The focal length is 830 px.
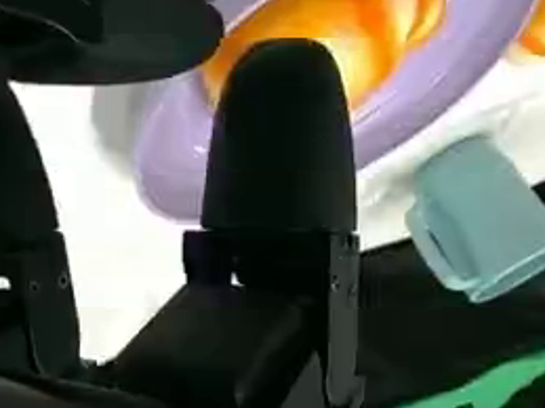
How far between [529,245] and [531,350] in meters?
0.66

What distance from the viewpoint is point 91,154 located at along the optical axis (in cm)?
35.0

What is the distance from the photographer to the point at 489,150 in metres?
0.58

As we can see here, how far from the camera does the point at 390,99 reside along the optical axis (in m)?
0.43

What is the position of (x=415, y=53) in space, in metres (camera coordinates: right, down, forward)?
(0.069, -0.073, 0.407)

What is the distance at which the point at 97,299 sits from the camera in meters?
0.50

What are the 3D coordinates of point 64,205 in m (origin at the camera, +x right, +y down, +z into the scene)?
(-0.096, 0.001, 0.376)

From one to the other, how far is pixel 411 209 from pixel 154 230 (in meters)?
0.22

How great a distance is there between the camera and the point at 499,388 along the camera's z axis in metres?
1.28

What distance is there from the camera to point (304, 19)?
0.958ft

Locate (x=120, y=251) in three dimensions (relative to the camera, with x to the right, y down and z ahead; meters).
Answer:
(-0.084, 0.026, 0.452)

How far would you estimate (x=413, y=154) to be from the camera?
550 mm

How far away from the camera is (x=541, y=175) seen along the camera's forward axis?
0.76m

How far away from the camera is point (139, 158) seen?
32.3cm
